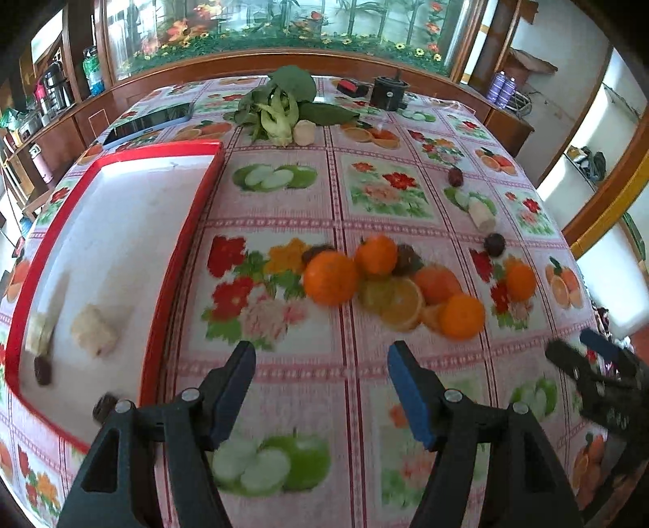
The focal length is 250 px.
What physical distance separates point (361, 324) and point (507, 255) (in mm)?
204

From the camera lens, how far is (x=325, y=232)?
0.681 ft

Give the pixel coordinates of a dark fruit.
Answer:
(102, 406)

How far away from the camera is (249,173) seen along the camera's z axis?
23.5 cm

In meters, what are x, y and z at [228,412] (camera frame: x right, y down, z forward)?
(-0.032, 0.046, 0.074)

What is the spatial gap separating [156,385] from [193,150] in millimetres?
233

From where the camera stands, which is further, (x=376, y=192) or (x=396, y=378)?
(x=376, y=192)

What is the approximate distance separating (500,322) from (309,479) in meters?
0.205

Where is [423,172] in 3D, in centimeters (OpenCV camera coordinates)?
(13.1, -13.6, 27.8)

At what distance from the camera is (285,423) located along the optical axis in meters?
0.134

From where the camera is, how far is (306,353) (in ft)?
0.518

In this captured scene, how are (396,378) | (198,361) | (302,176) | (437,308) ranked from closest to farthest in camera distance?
(396,378), (198,361), (437,308), (302,176)

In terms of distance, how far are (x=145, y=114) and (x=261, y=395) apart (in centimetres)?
52.4

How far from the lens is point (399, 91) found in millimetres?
339

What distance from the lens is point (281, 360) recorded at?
0.154 m

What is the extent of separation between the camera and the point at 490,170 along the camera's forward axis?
31.0cm

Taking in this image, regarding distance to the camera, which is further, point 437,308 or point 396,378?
point 437,308

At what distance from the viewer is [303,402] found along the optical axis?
14.2 cm
